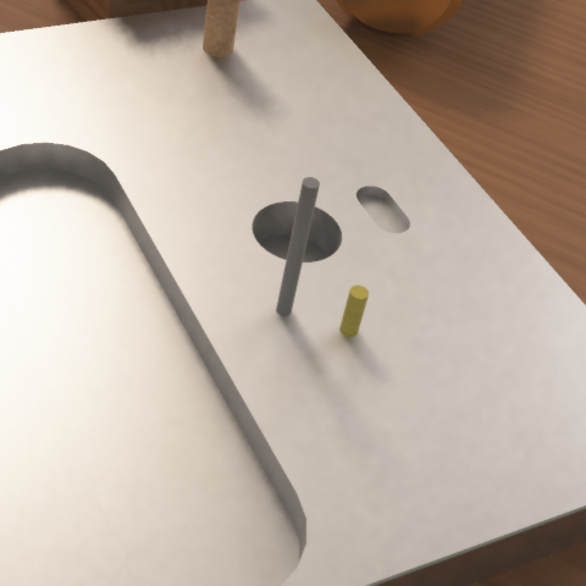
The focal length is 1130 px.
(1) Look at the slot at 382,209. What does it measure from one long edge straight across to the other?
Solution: 10 millimeters.
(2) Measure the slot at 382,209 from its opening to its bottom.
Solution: 3 millimeters.
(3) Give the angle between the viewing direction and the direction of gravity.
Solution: 46°.
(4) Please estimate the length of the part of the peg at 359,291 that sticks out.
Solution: 14 millimeters.
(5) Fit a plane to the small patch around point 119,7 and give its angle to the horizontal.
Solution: 90°.
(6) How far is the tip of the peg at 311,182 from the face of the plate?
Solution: 42 millimeters.
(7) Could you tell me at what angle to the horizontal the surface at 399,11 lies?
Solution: 90°.
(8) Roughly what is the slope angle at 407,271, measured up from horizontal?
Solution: 0°.
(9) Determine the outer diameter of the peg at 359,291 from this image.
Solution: 5 millimeters.
